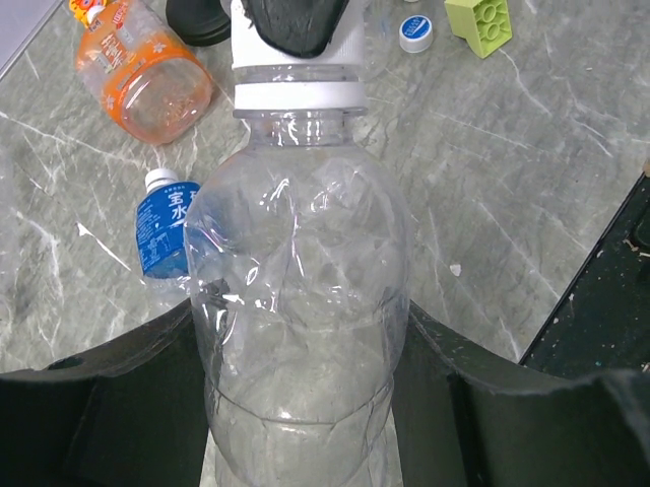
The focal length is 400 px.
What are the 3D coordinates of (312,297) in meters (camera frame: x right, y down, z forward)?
(-0.002, 0.011, 0.086)

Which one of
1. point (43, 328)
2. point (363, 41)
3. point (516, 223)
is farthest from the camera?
point (43, 328)

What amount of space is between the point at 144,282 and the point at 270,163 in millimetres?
344

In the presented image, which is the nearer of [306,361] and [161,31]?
[306,361]

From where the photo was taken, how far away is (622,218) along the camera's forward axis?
0.943 ft

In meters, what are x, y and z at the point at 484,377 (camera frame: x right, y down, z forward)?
(0.028, 0.023, 0.067)

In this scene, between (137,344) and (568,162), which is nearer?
(137,344)

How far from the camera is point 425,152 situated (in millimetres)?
343

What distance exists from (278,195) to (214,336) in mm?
37

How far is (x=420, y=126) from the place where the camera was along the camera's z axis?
0.350 meters

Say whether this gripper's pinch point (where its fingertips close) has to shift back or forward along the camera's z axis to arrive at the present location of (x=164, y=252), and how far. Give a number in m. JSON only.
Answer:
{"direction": "forward", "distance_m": 0.181}

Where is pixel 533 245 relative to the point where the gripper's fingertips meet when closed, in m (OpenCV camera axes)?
(0.165, -0.018, 0.151)

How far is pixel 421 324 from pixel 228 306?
49mm

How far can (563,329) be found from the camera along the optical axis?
0.916 ft

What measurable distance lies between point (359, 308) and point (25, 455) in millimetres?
60

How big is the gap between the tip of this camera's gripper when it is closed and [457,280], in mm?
194

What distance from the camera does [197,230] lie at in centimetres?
9.9

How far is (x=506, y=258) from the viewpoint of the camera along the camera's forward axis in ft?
0.995

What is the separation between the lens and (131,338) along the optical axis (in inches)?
3.63

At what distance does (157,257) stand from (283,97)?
11.20 inches

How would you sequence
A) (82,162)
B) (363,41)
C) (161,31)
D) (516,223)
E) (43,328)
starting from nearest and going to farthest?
(363,41) → (516,223) → (161,31) → (43,328) → (82,162)

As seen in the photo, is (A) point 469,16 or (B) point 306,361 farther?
(A) point 469,16

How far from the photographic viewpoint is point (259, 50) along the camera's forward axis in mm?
83

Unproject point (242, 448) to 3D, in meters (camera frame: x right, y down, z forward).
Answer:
(-0.020, 0.049, 0.095)

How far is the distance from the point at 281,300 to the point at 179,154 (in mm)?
376

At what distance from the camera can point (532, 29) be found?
1.133 feet

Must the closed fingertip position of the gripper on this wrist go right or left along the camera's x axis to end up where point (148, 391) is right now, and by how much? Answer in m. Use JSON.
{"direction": "left", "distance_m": 0.028}
